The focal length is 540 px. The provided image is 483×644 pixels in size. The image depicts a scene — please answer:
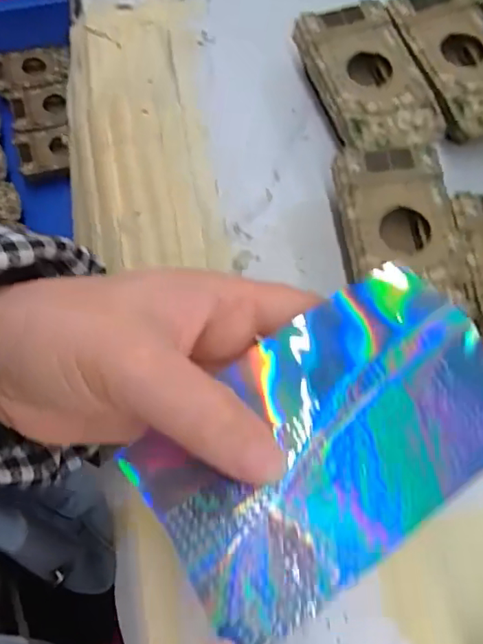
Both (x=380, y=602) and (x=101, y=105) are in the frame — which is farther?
(x=101, y=105)

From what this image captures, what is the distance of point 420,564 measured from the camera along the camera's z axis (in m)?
0.217

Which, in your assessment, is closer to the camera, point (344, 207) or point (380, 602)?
point (380, 602)

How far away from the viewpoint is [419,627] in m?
0.209

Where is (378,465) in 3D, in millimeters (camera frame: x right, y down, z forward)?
(42, 45, 162)

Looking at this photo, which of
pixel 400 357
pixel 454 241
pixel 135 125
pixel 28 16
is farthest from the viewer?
pixel 28 16

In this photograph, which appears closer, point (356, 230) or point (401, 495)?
point (401, 495)

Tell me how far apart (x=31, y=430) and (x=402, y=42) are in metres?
0.272

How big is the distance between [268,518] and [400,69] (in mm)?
247

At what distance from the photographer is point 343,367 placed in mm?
173

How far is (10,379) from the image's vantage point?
0.167 meters

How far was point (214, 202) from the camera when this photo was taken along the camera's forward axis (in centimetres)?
27.3

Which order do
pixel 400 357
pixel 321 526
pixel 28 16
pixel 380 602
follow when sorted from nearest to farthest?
pixel 321 526, pixel 400 357, pixel 380 602, pixel 28 16

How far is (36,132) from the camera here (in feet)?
1.850

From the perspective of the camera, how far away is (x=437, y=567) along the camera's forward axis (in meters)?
0.217

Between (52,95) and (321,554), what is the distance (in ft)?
1.867

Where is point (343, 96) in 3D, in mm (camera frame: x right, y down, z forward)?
(51, -113, 280)

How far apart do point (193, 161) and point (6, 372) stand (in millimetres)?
159

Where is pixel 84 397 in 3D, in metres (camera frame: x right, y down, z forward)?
(-0.046, 0.023, 0.155)

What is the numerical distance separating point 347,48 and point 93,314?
0.726 feet

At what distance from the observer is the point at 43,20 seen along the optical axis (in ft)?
1.868

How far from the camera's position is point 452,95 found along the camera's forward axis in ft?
0.947

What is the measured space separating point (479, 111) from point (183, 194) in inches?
6.24
